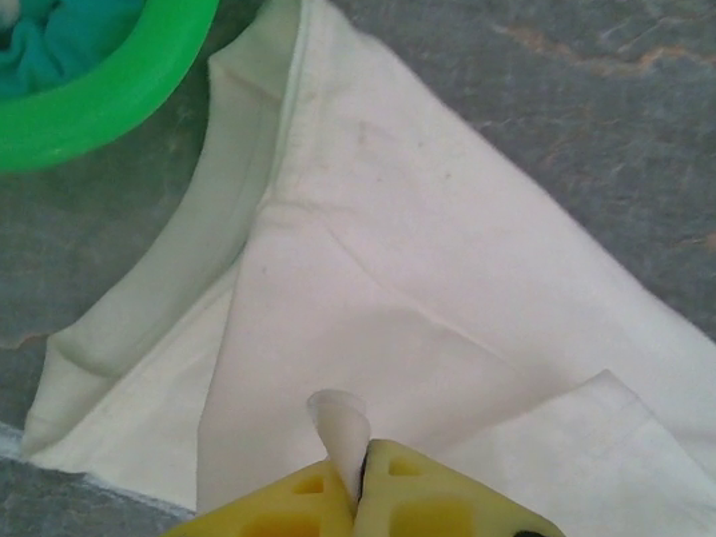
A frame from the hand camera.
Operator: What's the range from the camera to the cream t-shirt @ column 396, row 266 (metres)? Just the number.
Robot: 0.255
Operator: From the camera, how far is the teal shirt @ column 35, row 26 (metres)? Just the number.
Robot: 0.156
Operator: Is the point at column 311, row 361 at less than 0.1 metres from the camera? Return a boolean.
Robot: false
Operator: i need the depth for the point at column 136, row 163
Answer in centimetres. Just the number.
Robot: 22.5
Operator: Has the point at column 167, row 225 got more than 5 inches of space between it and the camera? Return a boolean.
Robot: true
